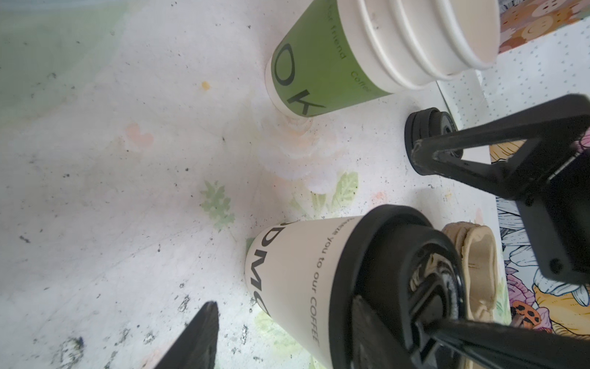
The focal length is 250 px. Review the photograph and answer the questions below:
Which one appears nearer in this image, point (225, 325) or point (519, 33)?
point (225, 325)

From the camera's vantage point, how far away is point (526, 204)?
0.539 feet

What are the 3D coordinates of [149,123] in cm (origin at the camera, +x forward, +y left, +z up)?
(15.5, 9.5, 3.7)

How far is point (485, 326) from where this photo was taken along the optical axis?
96mm

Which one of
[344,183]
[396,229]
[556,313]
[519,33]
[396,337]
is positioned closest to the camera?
[396,337]

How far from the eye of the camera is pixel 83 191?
133mm

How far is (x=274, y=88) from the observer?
0.203 meters

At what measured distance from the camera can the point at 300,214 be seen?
0.741 ft

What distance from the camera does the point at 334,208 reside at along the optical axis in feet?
0.834

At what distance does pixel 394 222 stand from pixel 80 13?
20.6 cm

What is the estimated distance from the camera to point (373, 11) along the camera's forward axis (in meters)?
0.117

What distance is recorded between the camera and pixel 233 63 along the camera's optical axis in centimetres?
19.5

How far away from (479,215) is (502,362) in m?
0.505

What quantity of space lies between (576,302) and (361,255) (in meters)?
0.762

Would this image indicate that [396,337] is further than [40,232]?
No

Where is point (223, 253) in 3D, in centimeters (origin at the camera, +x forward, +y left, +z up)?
(18.0, 5.3, -4.7)

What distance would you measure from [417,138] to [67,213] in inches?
14.46

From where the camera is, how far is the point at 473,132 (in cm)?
14.0

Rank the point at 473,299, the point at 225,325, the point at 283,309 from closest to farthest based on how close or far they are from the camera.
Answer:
the point at 283,309, the point at 225,325, the point at 473,299

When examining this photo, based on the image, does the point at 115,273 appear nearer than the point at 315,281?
No

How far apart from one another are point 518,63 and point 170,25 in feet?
1.493

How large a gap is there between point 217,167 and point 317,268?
0.347ft

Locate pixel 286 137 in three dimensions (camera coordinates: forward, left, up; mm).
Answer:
(223, 8, 40)
